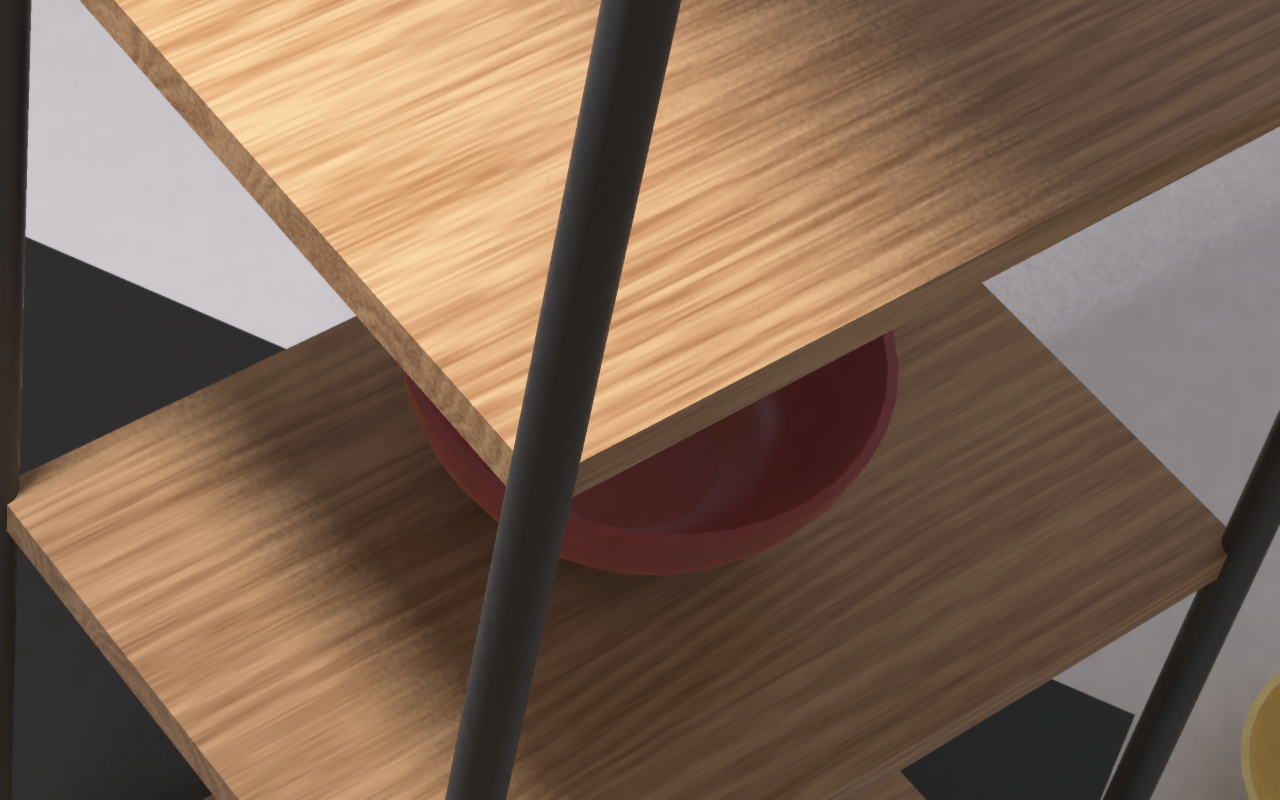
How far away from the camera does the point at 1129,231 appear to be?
144.8cm

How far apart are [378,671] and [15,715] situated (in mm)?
297

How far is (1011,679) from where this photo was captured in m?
0.993

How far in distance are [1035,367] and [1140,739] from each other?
0.418ft

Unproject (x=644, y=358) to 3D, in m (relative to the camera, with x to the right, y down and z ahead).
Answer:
(0.001, -0.009, 0.746)

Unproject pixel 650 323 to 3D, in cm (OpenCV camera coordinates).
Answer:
(0.2, -1.6, 75.2)

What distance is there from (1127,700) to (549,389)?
64.8cm

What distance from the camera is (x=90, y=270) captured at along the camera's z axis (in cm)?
135.1

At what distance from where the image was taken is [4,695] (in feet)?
3.446

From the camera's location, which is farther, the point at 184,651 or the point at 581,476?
the point at 184,651

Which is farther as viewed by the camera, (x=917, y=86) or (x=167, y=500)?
(x=167, y=500)

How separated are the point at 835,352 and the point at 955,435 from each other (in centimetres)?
28.5

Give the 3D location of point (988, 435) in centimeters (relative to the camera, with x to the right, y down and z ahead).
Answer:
(10.3, 1.0, 104.8)

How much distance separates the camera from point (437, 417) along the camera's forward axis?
953mm

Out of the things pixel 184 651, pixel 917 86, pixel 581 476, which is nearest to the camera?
pixel 581 476

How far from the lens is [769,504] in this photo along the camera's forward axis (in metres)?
1.003

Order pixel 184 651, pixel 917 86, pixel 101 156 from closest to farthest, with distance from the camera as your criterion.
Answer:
1. pixel 917 86
2. pixel 184 651
3. pixel 101 156

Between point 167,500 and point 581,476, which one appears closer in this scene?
point 581,476

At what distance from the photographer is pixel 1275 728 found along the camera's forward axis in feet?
4.172

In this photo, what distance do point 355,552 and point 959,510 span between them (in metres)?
0.176

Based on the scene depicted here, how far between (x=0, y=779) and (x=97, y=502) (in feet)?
0.458

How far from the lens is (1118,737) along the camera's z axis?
1.284 meters

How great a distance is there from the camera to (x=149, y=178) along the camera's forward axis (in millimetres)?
1386
